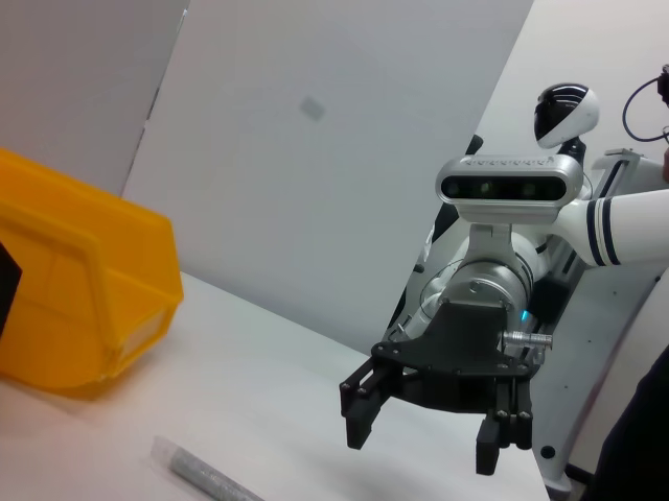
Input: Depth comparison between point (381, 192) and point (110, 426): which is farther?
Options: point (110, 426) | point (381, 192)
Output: point (381, 192)
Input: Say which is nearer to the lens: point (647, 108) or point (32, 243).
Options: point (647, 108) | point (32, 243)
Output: point (32, 243)
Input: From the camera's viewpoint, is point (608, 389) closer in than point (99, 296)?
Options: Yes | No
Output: No
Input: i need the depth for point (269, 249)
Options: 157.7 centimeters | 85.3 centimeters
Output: 85.3 centimeters
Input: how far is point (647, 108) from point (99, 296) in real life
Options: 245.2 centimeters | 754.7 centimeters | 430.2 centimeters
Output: 245.2 centimeters
